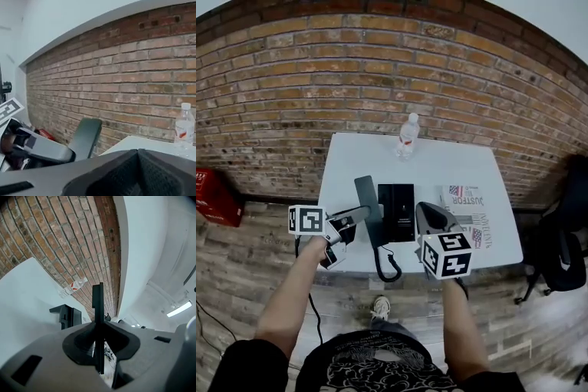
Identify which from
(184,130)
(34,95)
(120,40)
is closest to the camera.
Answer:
(184,130)

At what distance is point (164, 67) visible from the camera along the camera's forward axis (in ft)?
1.628

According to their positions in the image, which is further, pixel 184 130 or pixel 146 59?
pixel 146 59

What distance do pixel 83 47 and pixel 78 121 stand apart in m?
0.605

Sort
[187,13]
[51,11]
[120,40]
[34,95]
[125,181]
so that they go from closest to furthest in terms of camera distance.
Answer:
[125,181], [187,13], [120,40], [51,11], [34,95]

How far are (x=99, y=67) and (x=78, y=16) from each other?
370 millimetres

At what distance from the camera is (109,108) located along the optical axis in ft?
2.548

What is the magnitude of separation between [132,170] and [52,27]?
123.2 cm

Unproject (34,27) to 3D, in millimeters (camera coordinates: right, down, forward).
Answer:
(-914, -914, 1468)

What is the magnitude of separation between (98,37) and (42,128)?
1561 mm

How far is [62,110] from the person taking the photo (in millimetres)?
1240

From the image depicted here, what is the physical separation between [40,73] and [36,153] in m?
1.682

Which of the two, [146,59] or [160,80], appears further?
[146,59]

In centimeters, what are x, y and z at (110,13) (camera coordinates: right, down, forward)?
(4.4, -45.5, 56.3)

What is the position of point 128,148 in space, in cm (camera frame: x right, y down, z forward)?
(13.6, 24.3, 53.0)

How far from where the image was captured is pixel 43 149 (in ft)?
0.593

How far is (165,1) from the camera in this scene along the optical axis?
0.375 meters

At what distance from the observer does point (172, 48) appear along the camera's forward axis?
1.491 feet

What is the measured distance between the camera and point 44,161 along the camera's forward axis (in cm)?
17.7

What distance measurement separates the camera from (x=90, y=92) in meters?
0.898

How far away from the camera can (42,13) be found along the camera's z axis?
1251 millimetres

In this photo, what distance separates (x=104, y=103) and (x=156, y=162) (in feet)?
2.386
